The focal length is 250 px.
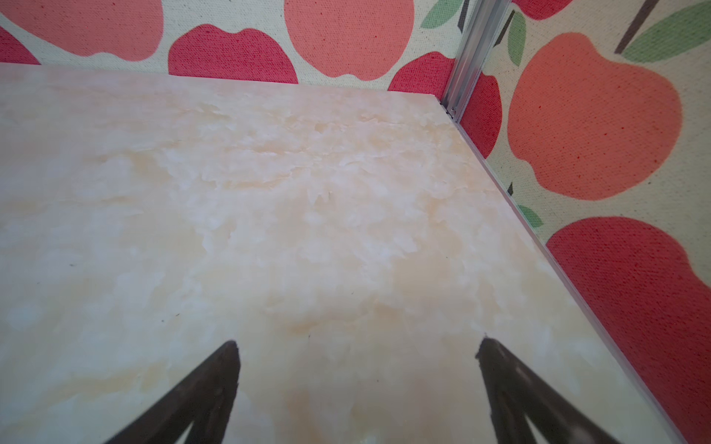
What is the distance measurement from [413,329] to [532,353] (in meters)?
0.085

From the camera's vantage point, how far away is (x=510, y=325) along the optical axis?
0.184m

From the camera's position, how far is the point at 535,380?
0.250ft

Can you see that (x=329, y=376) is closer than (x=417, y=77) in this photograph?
Yes

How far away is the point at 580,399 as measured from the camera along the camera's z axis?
0.521 feet

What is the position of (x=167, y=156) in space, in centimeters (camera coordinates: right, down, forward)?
(-18.5, -5.2, 24.2)

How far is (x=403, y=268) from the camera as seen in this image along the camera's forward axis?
202mm

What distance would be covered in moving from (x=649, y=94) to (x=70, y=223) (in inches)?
19.37

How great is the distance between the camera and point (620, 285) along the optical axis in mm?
247

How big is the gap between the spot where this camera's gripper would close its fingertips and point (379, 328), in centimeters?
7.8

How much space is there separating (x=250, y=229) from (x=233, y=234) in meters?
0.013

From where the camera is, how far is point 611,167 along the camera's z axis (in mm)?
254

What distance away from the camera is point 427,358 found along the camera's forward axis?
0.528ft

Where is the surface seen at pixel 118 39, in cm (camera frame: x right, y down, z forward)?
(-33.3, -22.7, 34.5)

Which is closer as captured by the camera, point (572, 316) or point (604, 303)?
point (572, 316)

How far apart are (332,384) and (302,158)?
0.662ft

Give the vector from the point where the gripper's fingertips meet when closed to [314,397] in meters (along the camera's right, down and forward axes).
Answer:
(-0.024, 0.045, 0.044)

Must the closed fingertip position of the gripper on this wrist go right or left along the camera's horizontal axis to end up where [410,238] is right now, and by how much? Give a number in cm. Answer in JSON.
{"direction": "right", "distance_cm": 4.8}

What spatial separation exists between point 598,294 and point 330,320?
0.958ft

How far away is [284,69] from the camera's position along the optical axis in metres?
0.404

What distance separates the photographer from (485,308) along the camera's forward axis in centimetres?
19.1

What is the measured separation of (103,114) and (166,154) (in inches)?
3.90

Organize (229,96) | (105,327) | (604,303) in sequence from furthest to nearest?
(229,96) > (604,303) > (105,327)

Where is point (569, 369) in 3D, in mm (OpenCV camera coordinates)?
(145, 100, 170)

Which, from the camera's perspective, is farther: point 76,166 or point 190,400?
point 76,166

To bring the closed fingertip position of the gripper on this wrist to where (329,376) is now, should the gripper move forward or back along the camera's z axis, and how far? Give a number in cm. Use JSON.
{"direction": "forward", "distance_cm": 5.1}

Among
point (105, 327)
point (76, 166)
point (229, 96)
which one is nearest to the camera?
point (105, 327)
